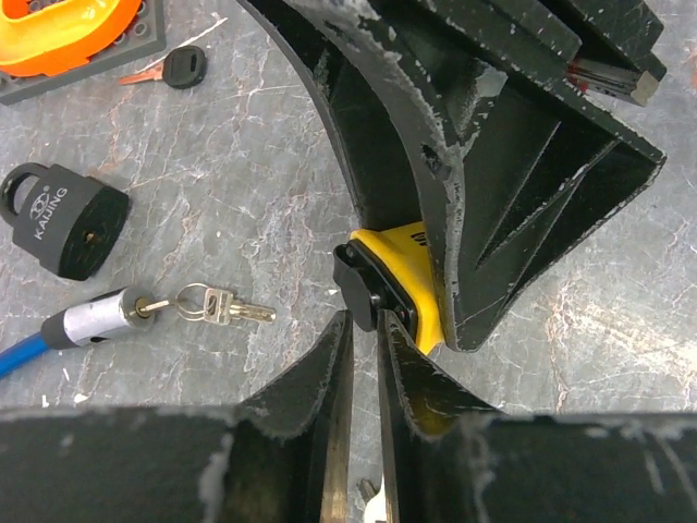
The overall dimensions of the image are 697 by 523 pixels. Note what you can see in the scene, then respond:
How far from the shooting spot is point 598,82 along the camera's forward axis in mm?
118

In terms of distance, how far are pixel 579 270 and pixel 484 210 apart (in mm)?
117

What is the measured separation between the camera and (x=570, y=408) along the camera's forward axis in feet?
0.66

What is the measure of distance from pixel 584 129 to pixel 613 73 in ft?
0.07

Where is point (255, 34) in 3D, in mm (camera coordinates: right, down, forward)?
(-56, -137, 286)

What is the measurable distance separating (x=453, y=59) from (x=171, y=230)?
0.23 meters

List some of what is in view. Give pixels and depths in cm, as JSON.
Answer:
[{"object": "black KAUING padlock", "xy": [66, 218], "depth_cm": 26.2}, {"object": "black-headed key", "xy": [180, 68], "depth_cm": 29.0}, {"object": "spare key", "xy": [230, 308], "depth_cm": 25.1}]

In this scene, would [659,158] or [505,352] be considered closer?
[659,158]

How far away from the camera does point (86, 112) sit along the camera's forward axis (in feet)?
1.02

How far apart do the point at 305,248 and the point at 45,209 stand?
15.0cm

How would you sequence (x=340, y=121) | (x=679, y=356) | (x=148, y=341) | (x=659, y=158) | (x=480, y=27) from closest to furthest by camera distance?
(x=480, y=27) < (x=659, y=158) < (x=340, y=121) < (x=679, y=356) < (x=148, y=341)

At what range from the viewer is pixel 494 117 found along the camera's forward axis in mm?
104

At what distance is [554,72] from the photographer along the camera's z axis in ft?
0.27

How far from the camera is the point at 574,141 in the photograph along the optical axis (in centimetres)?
11.0

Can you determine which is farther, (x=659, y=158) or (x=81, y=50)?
(x=81, y=50)

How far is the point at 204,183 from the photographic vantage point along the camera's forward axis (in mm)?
275

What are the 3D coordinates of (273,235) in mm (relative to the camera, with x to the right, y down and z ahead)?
(-40, -14, 256)

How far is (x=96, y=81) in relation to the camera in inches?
12.41
